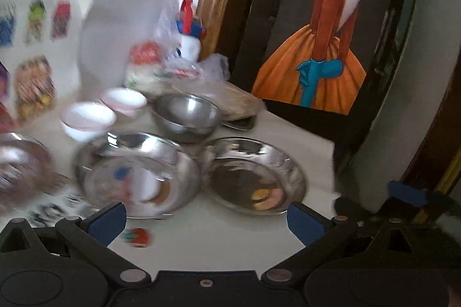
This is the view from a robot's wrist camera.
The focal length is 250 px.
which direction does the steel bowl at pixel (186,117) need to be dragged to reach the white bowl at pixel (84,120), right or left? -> Left
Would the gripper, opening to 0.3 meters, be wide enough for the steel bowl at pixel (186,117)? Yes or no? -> Yes
